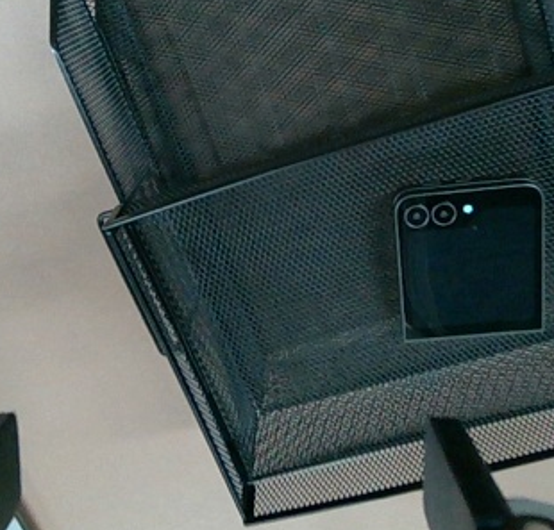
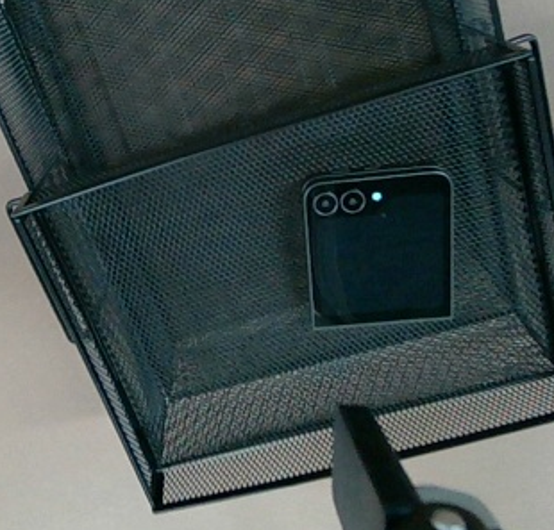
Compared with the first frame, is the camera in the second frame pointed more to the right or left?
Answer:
right
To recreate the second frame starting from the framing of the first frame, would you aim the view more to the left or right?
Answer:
right
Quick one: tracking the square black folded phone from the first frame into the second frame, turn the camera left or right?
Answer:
left
